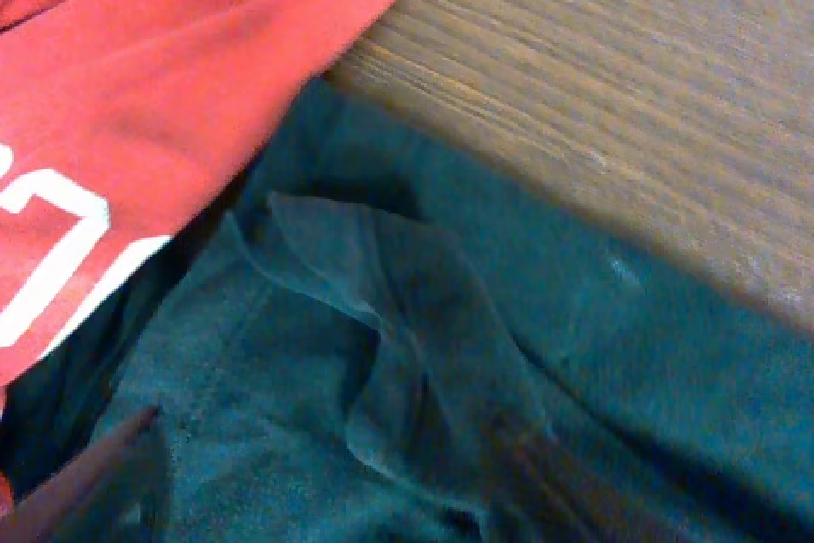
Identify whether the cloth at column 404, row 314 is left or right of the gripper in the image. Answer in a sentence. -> Aligning the TCP with the cloth at column 404, row 314 requires a shift to the right.
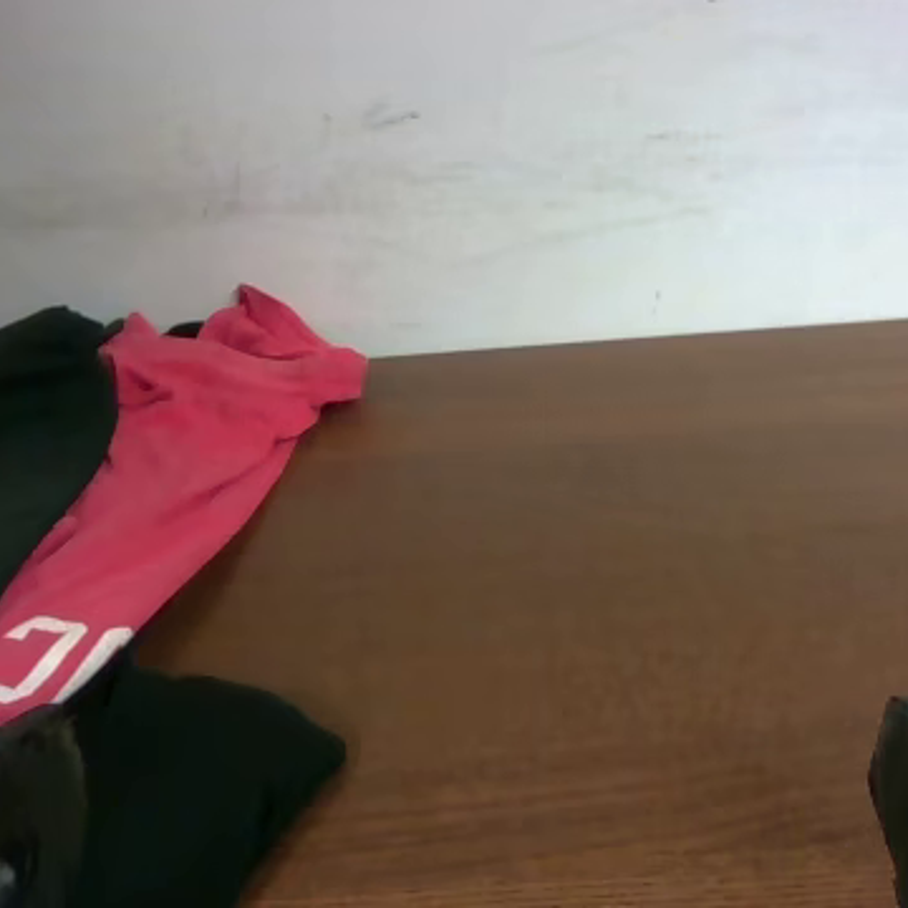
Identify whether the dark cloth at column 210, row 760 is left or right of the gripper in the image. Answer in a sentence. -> Aligning the TCP with the dark cloth at column 210, row 760 requires a shift to the left.
